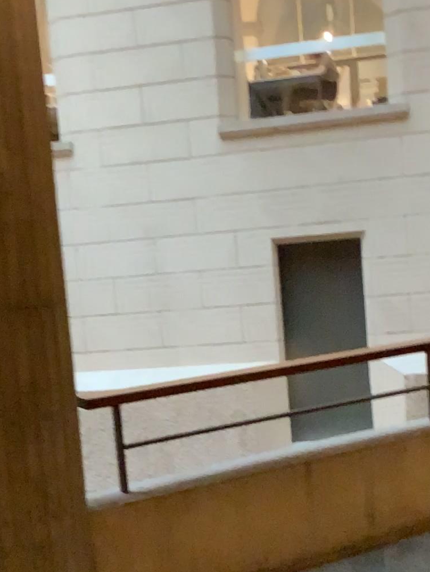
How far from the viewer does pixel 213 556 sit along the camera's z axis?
13.1 ft

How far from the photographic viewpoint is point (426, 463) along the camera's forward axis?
4665 millimetres

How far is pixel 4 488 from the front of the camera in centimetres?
336

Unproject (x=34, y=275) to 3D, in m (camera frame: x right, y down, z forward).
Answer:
(-0.69, -0.04, 3.44)

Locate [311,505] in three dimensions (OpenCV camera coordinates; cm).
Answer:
(46, 105, 430)

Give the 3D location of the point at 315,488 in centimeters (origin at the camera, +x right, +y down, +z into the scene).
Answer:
(48, 98, 431)

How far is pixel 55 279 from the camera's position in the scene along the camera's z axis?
3.52 m

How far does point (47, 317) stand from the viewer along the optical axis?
3464mm

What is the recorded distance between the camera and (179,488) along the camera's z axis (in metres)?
3.90

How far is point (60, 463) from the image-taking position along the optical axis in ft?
11.4

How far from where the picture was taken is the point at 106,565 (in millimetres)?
3717

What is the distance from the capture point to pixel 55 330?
11.5 ft
